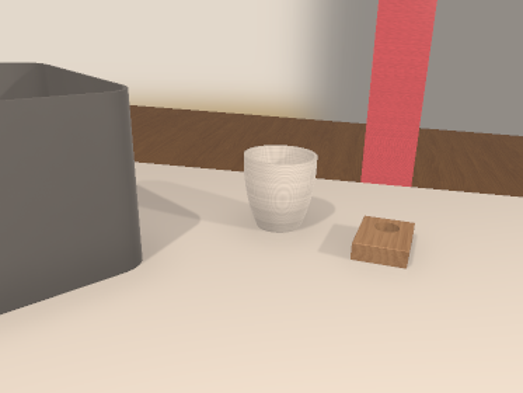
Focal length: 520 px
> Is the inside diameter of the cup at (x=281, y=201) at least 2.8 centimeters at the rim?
yes
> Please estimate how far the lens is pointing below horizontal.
about 20°
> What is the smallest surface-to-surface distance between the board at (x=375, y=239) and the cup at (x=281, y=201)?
about 5.0 centimeters
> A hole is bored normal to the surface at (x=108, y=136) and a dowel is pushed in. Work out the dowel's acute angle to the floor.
about 0°
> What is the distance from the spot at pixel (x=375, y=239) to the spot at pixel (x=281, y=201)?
about 8.6 centimeters
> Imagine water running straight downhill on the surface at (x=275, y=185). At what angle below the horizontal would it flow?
about 86°
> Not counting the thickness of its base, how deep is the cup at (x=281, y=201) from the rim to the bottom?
about 6.4 centimeters
